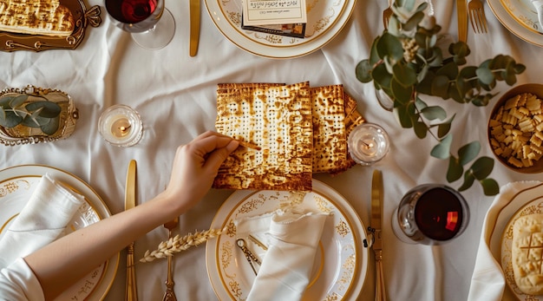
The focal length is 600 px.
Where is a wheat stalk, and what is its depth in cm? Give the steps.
Position in the image: (179, 244)
Opposite edges: (140, 259), (222, 230)
Span in the image = sqrt((222 - 140)**2 + (259 - 230)**2) = 87 px
Physical span ~ 13.1 cm
Distance = focal length * physical span / span in the image = 600 * 13.1 / 87 = 90.3 cm
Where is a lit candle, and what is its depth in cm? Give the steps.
Position in the image: (121, 126)
Opposite edges: (101, 114), (140, 137)
Span in the image = sqrt((140 - 101)**2 + (137 - 114)**2) = 45 px
Physical span ~ 7.1 cm
Distance = focal length * physical span / span in the image = 600 * 7.1 / 45 = 94.7 cm
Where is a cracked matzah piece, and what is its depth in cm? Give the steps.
Position in the image: (268, 133)
Opposite edges: (263, 87), (270, 189)
Span in the image = sqrt((270 - 263)**2 + (189 - 87)**2) = 102 px
Physical span ~ 15.7 cm
Distance = focal length * physical span / span in the image = 600 * 15.7 / 102 = 92.4 cm
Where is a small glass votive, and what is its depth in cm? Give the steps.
Position in the image: (368, 143)
Opposite edges: (354, 160), (382, 127)
Span in the image = sqrt((382 - 354)**2 + (160 - 127)**2) = 43 px
Physical span ~ 6.6 cm
Distance = focal length * physical span / span in the image = 600 * 6.6 / 43 = 92.1 cm
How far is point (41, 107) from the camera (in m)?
0.873
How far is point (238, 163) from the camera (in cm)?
91.0
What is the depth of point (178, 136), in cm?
95.5
